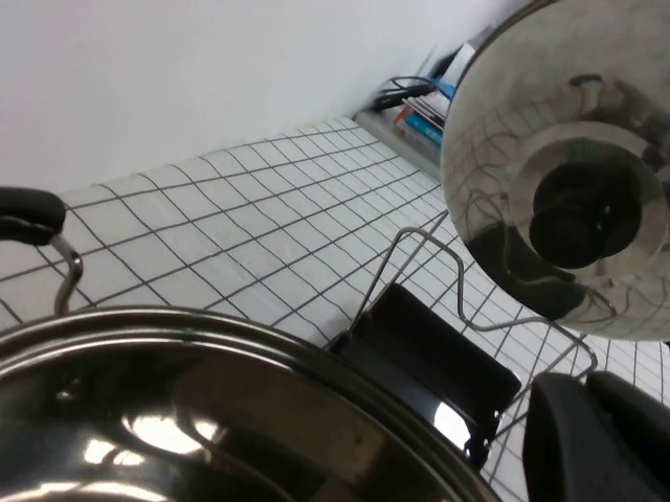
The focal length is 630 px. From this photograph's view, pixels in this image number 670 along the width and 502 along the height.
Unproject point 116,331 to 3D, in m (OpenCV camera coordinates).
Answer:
(-0.082, 0.027, 0.243)

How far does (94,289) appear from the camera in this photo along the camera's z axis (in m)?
0.453

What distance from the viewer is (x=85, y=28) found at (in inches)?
15.34

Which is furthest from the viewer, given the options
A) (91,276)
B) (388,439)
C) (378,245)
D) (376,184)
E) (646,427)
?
(376,184)

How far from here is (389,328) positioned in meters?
0.563

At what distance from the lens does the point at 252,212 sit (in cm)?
66.2

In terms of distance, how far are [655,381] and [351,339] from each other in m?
0.494

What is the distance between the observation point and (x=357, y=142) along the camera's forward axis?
3.350ft

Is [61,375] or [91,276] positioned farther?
[91,276]

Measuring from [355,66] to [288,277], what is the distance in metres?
0.375

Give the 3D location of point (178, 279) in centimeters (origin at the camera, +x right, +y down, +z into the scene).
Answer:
(-12.3, 1.6, 50.9)

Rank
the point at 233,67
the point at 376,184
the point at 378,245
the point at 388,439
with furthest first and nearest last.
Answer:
the point at 376,184, the point at 378,245, the point at 233,67, the point at 388,439

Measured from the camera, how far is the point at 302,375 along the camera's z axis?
27.6 centimetres

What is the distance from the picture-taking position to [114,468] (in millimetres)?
262

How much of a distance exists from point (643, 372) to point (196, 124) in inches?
25.17

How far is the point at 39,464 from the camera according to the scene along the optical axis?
0.245m

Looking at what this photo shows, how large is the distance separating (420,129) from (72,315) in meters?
0.981

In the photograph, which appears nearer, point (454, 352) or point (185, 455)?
point (185, 455)

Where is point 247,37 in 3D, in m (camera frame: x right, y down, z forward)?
(-0.074, -0.196, 0.560)

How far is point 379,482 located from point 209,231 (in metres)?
0.362

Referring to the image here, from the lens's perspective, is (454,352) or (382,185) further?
(382,185)

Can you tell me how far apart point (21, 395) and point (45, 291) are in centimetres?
22.3

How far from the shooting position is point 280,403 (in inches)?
10.91
